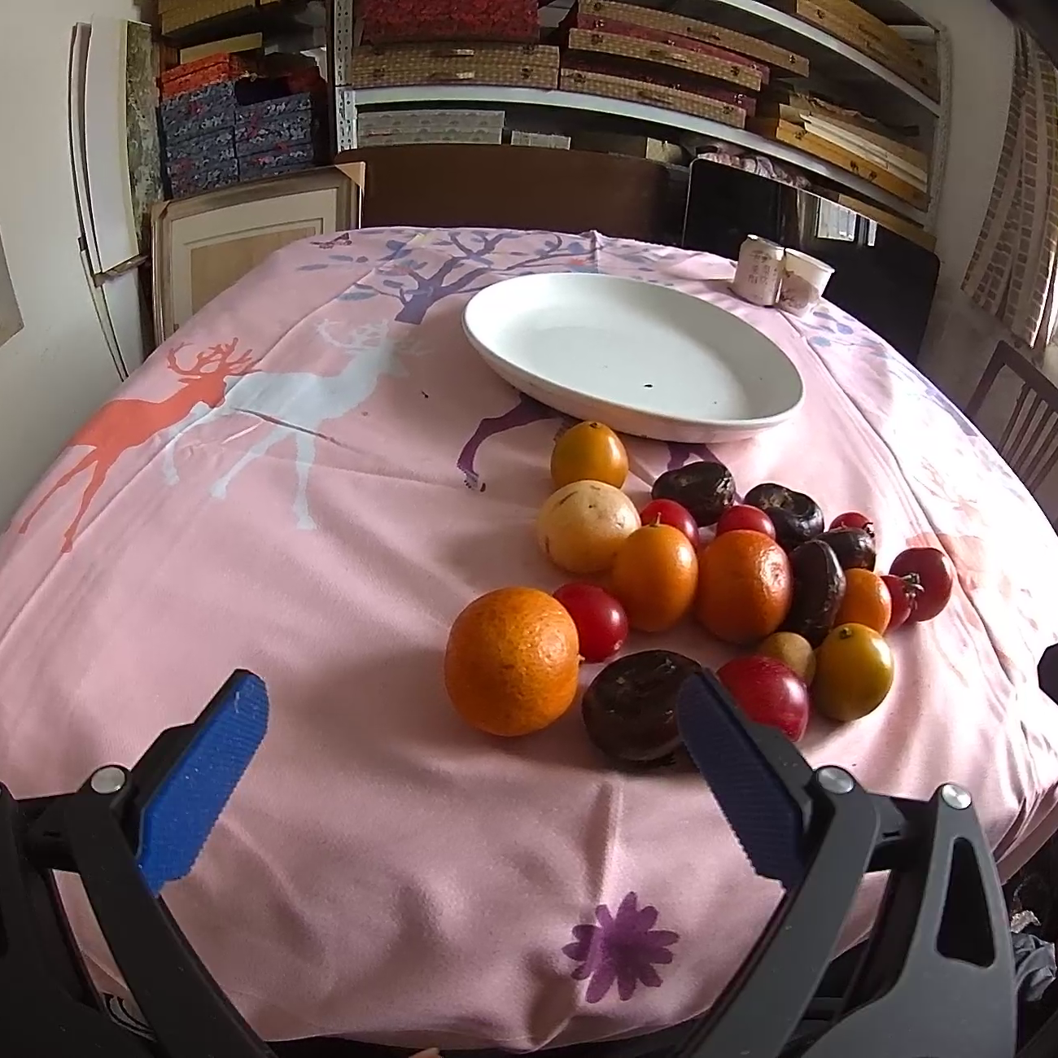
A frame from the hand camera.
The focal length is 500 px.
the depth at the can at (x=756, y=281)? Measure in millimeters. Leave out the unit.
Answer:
519
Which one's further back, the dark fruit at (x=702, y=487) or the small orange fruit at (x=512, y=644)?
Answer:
dark fruit
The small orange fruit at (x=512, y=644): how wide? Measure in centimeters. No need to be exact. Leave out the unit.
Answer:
4
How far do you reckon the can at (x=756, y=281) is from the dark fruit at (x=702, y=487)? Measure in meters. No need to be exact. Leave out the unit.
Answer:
0.51
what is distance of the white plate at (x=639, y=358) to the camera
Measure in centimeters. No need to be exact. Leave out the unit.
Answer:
35
